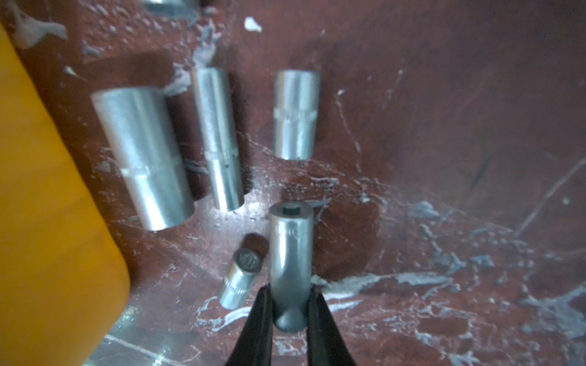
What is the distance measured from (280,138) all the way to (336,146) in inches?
0.88

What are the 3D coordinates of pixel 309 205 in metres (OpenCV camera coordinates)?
(0.008, 0.009, 0.082)

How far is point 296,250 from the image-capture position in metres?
0.076

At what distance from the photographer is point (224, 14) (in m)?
0.066

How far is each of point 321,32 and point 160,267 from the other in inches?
5.09

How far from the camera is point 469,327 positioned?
3.83 inches

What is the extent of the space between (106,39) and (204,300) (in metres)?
0.121

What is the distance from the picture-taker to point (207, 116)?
68 mm

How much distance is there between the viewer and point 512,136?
0.219ft

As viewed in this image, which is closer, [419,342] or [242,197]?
[242,197]

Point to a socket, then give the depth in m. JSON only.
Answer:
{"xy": [289, 254], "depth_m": 0.077}

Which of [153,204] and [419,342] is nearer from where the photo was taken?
[153,204]

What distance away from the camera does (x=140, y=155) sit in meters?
0.069

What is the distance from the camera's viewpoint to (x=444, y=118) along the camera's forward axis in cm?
6.8

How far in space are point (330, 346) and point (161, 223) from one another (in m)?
0.070

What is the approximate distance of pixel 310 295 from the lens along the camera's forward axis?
0.284 feet

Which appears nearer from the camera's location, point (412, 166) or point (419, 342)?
point (412, 166)

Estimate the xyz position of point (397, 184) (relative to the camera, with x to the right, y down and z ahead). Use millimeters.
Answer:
(41, 2, 78)
